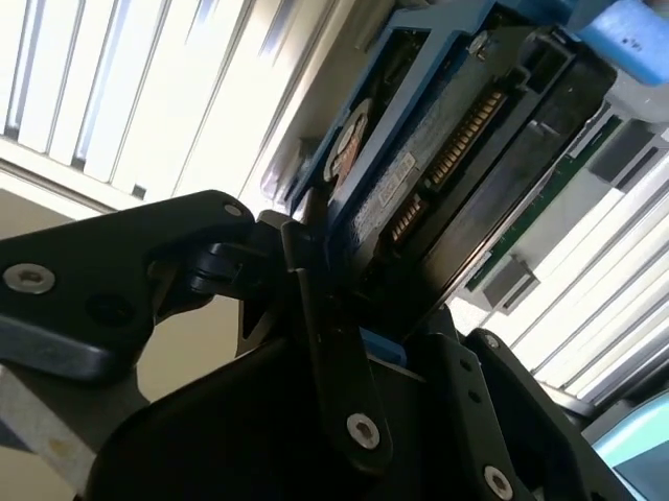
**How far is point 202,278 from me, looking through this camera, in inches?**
It's 4.0 in away.

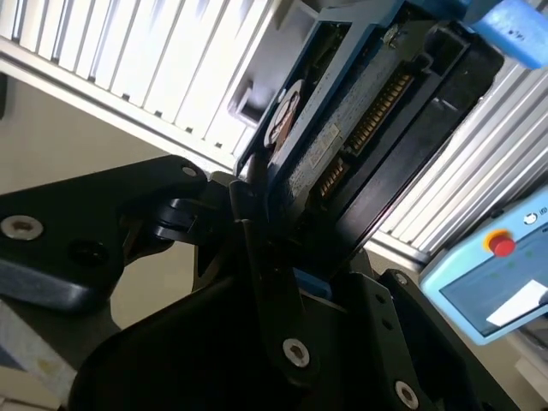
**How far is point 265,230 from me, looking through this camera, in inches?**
It's 4.0 in away.

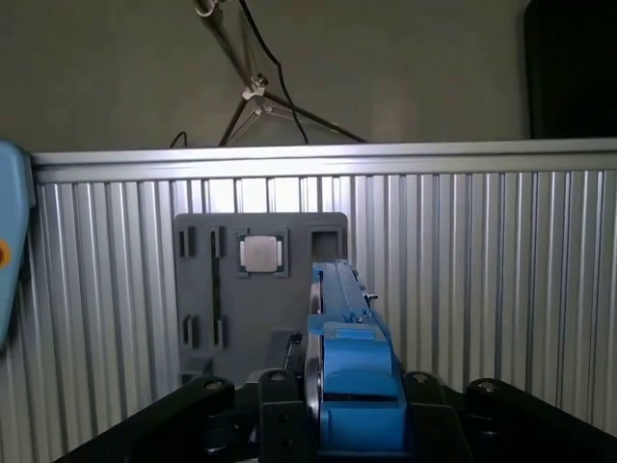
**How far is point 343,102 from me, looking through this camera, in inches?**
It's 47.5 in away.

